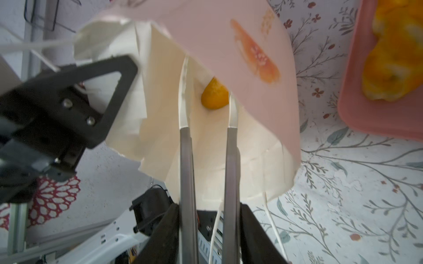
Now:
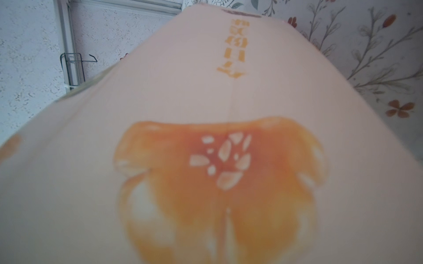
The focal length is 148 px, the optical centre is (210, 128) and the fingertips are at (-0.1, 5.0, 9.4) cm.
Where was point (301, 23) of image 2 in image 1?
[293, 26]
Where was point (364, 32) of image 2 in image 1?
[320, 47]
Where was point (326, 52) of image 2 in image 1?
[299, 51]
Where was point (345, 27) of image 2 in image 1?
[313, 40]
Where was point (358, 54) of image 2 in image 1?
[313, 58]
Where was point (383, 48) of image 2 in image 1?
[324, 60]
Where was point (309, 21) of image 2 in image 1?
[298, 28]
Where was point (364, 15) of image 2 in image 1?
[323, 38]
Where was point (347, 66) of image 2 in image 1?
[306, 63]
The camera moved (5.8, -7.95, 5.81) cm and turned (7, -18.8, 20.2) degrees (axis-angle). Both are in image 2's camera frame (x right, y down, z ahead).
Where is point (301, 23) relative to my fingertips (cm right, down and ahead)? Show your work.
Same point in image 1: (293, 26)
Lens distortion: small
With the camera's turn undone = (293, 26) rotated by (-7, 18.8, -20.2) degrees = (311, -1)
Parallax in y = -1 - 23 = -24 px
Pixels from centre = -1 - 128 = -129 px
Depth = (focal length * move down - pixels from centre * move ahead) / parallax = (148 * (-7.95) - (-129) * 5.81) / (-24) = (-1176.6 - (-749.49)) / (-24) = -427.11 / (-24) = 17.8 cm
Right of the camera ≈ 11.0 cm
Down from the camera ≈ -11.9 cm
From the fingertips = (right, down, depth) - fingertips = (11.0, -11.9, 17.8) - (-0.1, 5.0, 9.4) = (11.1, -16.9, 8.4) cm
Is that point where the fingertips would close? no
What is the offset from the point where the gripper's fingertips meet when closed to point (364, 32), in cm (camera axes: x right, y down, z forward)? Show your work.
Same point in image 1: (320, 47)
Lens distortion: small
With the camera's turn undone = (320, 47) rotated by (-7, 18.8, -20.2) degrees = (359, -2)
Parallax in y = -2 - 32 = -34 px
Pixels from centre = -2 - 128 = -130 px
Depth = (focal length * move down - pixels from centre * move ahead) / parallax = (148 * (-7.95) - (-130) * 5.81) / (-34) = (-1176.6 - (-755.3)) / (-34) = -421.3 / (-34) = 12.4 cm
Right of the camera ≈ 13.0 cm
Down from the camera ≈ -7.6 cm
From the fingertips = (right, down, depth) - fingertips = (13.0, -7.6, 12.4) - (-0.1, 5.0, 9.4) = (13.1, -12.6, 3.0) cm
Is that point where the fingertips would close? no
